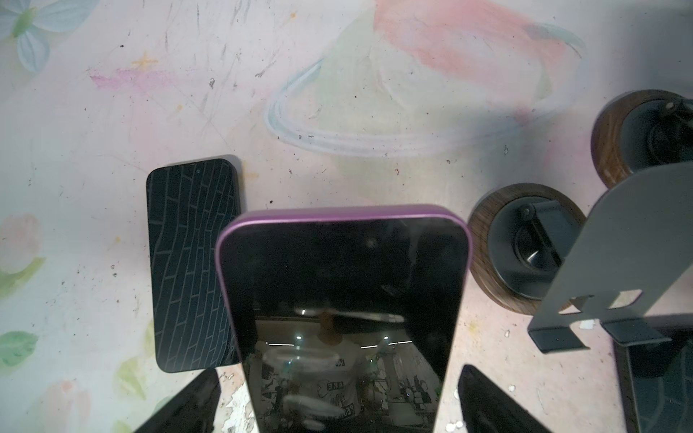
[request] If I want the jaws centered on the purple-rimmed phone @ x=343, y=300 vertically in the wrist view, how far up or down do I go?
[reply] 4.0 centimetres up.
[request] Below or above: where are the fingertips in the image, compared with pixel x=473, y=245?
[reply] Below.
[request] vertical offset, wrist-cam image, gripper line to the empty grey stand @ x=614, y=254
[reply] 2.8 centimetres up.
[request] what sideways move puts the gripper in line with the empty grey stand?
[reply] 13.5 centimetres to the right.
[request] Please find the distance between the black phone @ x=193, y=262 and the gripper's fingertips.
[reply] About 15.2 centimetres.
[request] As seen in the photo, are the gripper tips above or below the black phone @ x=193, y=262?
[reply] Below.
